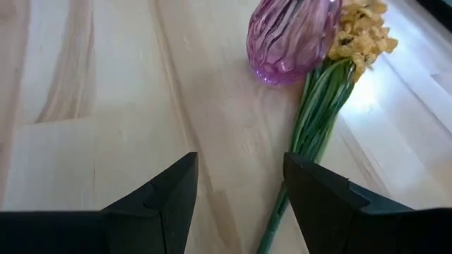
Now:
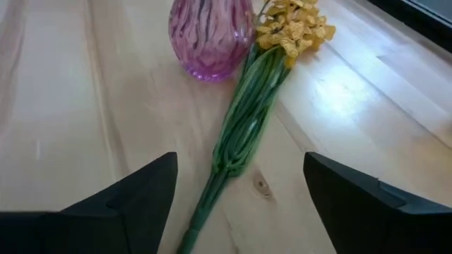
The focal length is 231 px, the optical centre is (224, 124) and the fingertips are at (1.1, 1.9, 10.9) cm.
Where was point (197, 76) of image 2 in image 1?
[265, 80]
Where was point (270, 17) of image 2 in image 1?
[338, 25]
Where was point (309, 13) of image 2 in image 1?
[374, 23]
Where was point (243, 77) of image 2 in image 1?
[311, 87]
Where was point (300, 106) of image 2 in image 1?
[356, 121]
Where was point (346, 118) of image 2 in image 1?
[396, 135]
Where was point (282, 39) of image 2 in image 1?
[355, 55]
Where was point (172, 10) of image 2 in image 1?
[256, 12]
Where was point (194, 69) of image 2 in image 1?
[262, 72]
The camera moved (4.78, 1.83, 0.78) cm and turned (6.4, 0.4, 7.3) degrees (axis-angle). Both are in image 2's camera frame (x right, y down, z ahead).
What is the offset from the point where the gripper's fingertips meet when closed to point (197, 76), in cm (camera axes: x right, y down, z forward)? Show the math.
Match in image 1: (265, 80)
Lens distortion: small
Without the rotation = (265, 80) rotated by (-6.4, -0.4, -7.3) degrees = (259, 102)
Parallax in x = 259 - 197 = 62 px
Pixels from centre = 259 - 224 = 35 px
Depth = (focal length * move right - pixels from centre * move ahead) / parallax = (231 * 4.78 - 35 * 0.78) / 62 = (1104.18 - 27.3) / 62 = 1076.88 / 62 = 17.4 cm
Right of the camera = (x - centre x) * depth / focal length = (197 - 224) * 17.4 / 231 = -2.0 cm
Down from the camera = (y - centre y) * depth / focal length = (76 - 124) * 17.4 / 231 = -3.6 cm
From the fingertips = (right, down, depth) - fingertips = (-2.0, -3.6, 17.4) - (1.1, 1.9, 10.9) = (-3.1, -5.5, 6.5) cm
Between the fingers? no
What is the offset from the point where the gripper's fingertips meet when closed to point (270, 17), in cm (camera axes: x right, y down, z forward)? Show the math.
Match in image 1: (338, 25)
Lens distortion: small
Without the rotation = (338, 25) rotated by (-6.4, -0.4, -7.3) degrees = (320, 42)
Parallax in x = 320 - 270 = 50 px
Pixels from centre = 320 - 224 = 96 px
Depth = (focal length * move right - pixels from centre * move ahead) / parallax = (231 * 4.78 - 96 * 0.78) / 50 = (1104.18 - 74.88) / 50 = 1029.3 / 50 = 20.6 cm
Right of the camera ~ 4.1 cm
Down from the camera ~ -9.7 cm
From the fingertips = (right, down, depth) - fingertips = (4.1, -9.7, 20.6) - (1.1, 1.9, 10.9) = (3.0, -11.6, 9.7) cm
Between the fingers? no
